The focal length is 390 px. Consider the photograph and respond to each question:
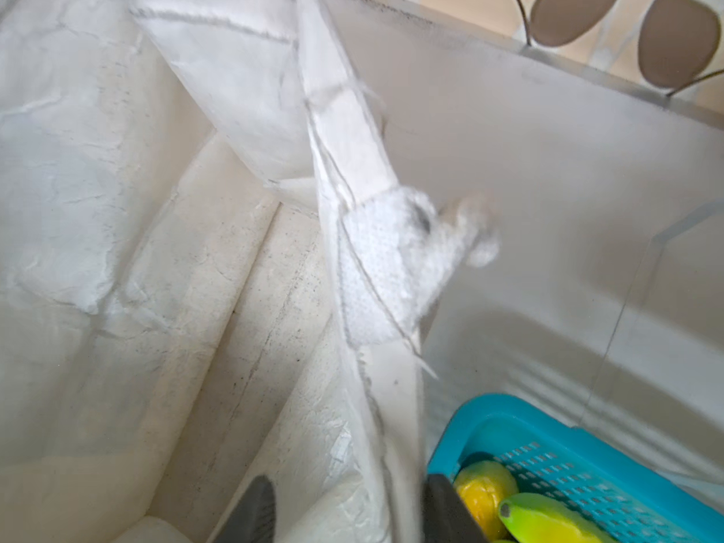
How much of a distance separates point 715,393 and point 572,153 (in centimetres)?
23.7

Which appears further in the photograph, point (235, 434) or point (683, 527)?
point (235, 434)

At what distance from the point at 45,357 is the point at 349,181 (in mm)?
235

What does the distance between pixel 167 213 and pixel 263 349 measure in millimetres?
139

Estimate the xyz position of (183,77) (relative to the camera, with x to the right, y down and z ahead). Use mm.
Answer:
(-81, -82, 173)

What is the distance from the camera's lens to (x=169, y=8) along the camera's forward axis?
139mm

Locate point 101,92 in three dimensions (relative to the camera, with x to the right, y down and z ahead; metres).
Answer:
(-0.133, -0.086, 0.195)

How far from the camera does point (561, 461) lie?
243mm

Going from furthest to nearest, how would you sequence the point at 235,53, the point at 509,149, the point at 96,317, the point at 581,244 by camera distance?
the point at 509,149
the point at 581,244
the point at 96,317
the point at 235,53

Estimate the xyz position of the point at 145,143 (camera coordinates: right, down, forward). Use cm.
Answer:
(-12.9, -7.1, 22.8)

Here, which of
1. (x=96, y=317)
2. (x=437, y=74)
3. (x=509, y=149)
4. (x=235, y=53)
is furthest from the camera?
(x=437, y=74)

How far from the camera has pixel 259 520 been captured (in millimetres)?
70

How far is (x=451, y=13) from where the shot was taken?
1.618 feet

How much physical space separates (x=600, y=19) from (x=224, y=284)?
457 millimetres

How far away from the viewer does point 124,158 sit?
0.220 metres

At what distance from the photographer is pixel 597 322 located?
354 mm

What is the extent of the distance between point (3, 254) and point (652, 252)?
1.603 ft

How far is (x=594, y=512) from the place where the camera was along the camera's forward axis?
0.270m

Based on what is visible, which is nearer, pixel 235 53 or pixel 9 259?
pixel 235 53

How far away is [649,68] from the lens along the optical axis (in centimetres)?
42.8

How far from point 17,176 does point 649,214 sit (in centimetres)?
48.8

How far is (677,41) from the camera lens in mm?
394

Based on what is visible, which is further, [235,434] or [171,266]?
[235,434]
